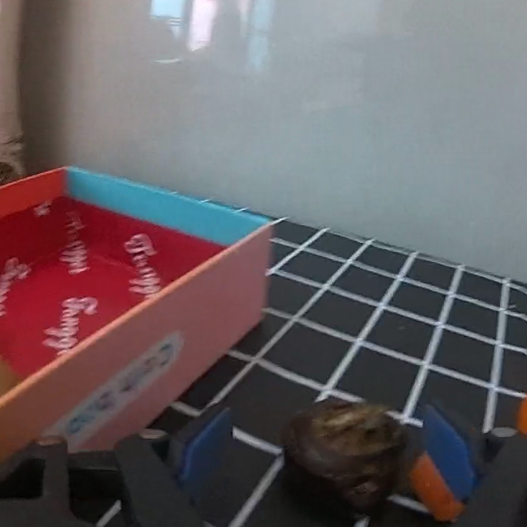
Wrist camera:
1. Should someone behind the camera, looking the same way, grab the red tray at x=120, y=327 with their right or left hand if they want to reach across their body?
Right
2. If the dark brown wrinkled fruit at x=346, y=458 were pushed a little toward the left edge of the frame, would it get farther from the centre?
No
